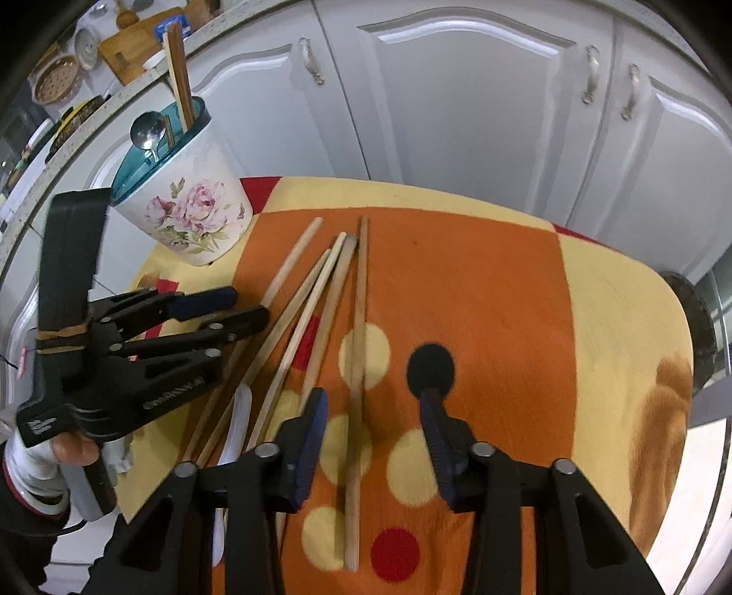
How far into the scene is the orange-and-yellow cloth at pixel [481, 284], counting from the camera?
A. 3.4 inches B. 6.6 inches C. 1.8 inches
B.
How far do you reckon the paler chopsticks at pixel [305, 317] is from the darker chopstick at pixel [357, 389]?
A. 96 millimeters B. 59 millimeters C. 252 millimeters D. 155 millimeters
B.
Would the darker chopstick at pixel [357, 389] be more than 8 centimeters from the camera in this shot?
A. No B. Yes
B.
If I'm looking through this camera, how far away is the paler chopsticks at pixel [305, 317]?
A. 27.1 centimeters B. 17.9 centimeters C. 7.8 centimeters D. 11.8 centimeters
B.
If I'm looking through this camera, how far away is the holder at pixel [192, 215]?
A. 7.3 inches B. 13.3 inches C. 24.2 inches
A.
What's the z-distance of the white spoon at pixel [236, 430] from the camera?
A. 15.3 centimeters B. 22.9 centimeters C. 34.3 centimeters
A.
